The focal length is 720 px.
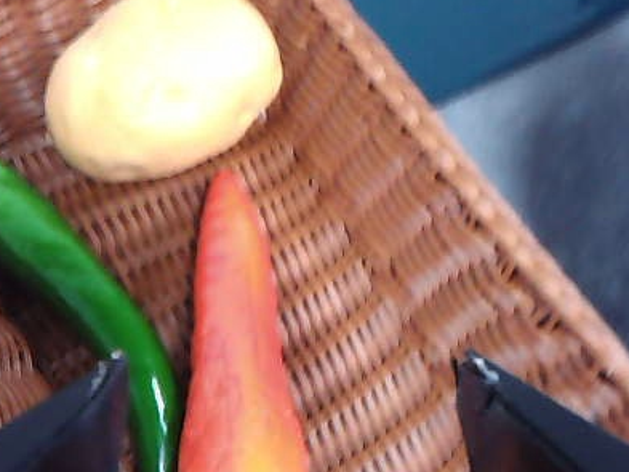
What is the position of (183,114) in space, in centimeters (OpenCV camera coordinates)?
(-4.6, -4.3, 25.6)

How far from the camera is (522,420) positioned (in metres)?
0.088

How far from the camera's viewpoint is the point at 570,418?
8.8cm

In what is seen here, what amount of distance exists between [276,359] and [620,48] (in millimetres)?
258

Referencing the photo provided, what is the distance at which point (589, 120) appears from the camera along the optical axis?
1.182ft

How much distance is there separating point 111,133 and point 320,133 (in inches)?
3.49

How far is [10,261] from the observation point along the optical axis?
249 millimetres

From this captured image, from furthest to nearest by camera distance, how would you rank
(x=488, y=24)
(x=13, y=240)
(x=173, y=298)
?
(x=488, y=24), (x=173, y=298), (x=13, y=240)

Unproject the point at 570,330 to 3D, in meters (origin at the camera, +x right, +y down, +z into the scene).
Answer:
(0.085, 0.032, 0.246)

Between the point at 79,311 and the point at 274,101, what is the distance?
127mm

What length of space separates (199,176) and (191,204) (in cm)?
1.3

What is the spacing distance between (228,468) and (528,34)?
0.335 meters

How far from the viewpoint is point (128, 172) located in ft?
0.881

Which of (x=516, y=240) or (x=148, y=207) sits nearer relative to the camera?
(x=516, y=240)

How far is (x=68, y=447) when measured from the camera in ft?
0.277

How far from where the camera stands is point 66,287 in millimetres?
244

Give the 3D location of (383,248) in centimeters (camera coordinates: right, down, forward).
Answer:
(2.7, 0.5, 28.9)

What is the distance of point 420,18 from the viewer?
366mm

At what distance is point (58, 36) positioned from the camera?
287mm

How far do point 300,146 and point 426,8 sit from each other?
11.5 cm

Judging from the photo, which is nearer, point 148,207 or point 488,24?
point 148,207

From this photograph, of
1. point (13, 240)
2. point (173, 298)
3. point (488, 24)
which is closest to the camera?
point (13, 240)
